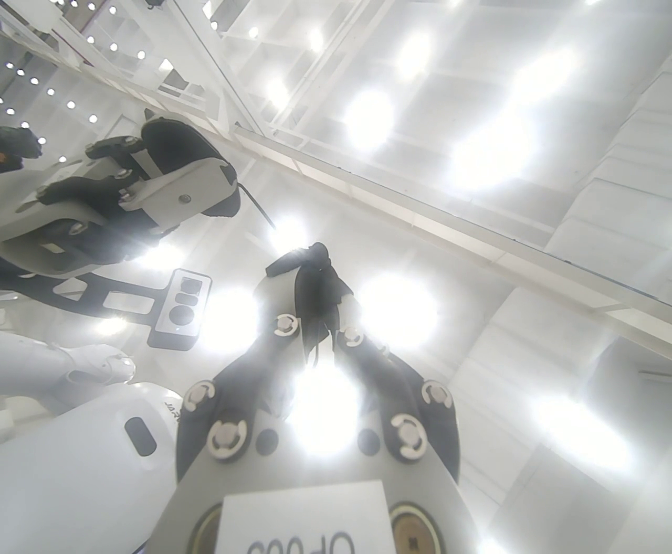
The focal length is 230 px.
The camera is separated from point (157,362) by 392.3 centimeters.
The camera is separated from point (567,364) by 181.3 centimeters.
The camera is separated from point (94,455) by 31.9 centimeters.
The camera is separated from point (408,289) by 281.7 centimeters.
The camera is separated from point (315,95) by 339.6 centimeters.
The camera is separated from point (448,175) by 280.6 centimeters.
